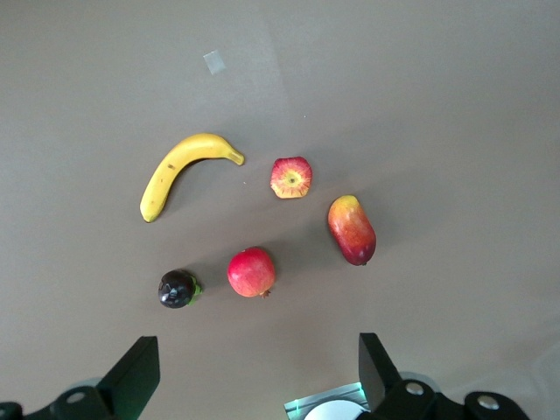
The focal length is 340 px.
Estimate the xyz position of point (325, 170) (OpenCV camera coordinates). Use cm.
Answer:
(7.2, -7.2, 56.3)

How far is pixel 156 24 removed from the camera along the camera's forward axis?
49.5 cm

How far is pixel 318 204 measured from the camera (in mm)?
577

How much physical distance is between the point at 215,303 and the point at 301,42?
0.46 m

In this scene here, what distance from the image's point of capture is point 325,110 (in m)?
0.54

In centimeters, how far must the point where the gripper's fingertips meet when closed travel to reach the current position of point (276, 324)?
48.9

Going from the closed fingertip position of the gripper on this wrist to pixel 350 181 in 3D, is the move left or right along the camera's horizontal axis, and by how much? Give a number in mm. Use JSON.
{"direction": "right", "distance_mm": 124}

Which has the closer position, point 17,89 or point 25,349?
point 17,89

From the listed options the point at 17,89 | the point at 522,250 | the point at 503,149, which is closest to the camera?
the point at 17,89

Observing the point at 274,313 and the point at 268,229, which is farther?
the point at 274,313

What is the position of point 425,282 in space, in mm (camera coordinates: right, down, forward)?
(264, 127, 625)

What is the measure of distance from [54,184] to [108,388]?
0.54 meters

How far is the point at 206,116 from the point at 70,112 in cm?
20.8

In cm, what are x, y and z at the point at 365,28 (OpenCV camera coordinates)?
(12.5, -28.2, 51.1)

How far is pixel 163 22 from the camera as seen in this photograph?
0.49 meters

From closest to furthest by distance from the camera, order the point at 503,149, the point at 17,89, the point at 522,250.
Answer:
the point at 17,89 → the point at 503,149 → the point at 522,250

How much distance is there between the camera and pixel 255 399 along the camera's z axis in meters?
0.67

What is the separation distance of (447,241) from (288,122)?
13.85 inches

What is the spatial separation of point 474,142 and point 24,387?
36.56 inches

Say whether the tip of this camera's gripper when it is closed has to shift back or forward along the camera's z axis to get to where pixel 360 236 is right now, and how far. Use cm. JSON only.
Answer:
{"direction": "forward", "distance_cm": 37.5}

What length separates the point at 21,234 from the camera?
1.850 feet

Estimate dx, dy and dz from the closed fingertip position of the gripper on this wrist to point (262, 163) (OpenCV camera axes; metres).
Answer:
(-0.022, -0.145, 0.391)

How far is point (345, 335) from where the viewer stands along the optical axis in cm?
64.6

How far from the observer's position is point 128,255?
0.58 metres

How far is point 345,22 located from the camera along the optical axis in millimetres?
508

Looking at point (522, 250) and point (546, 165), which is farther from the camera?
point (522, 250)

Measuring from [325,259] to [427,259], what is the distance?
18.8 cm
